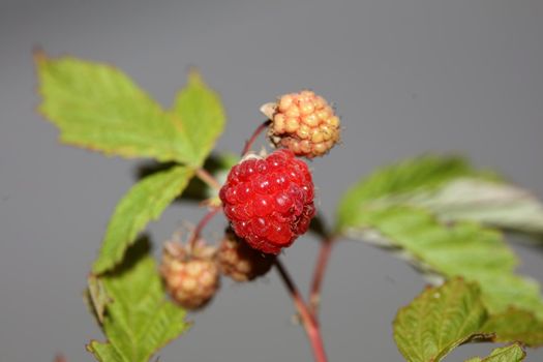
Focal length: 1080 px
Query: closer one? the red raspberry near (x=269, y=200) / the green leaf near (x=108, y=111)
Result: red raspberry
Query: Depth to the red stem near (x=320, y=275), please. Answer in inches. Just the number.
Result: 8.2
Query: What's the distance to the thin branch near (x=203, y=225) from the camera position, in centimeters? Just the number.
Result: 18.4
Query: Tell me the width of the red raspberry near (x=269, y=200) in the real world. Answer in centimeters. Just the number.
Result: 1.6
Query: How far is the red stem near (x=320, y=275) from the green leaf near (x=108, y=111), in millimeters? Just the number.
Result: 51
